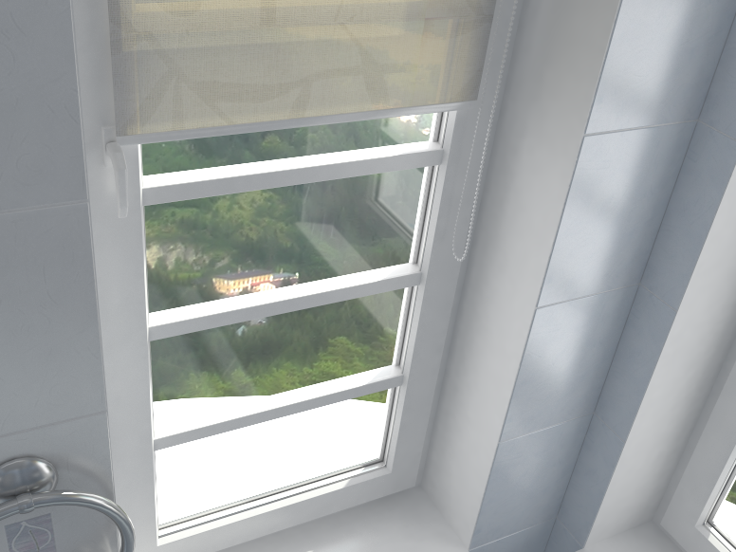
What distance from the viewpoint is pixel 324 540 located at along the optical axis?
185cm

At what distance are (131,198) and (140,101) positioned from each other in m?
0.16

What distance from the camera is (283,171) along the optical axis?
1.34 m

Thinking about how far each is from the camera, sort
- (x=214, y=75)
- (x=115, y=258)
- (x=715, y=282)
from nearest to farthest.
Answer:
(x=214, y=75) → (x=115, y=258) → (x=715, y=282)

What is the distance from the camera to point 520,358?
1.57 metres

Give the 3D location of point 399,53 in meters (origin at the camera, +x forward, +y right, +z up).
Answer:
(1.29, 0.05, 0.34)

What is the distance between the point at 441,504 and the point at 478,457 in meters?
0.24

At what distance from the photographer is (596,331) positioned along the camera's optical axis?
164cm

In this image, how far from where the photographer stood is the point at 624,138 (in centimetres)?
138

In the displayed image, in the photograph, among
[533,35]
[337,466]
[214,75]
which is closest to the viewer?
[214,75]

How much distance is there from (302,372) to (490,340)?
374mm

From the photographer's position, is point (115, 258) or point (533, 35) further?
point (533, 35)

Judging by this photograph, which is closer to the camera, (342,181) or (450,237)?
(342,181)

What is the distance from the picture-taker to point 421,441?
189cm

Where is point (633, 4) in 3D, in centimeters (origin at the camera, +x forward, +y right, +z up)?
(123, 38, 39)

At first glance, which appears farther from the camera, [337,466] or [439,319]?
[337,466]

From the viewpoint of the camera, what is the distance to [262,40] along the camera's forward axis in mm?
1175

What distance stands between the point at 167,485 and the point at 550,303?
0.80 metres

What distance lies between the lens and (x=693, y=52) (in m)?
1.35

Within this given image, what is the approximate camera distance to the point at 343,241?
4.87 ft

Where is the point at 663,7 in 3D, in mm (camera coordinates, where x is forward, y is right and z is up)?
(1265, 436, 397)

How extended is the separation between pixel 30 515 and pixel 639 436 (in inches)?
46.7

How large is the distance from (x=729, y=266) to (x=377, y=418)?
0.76m
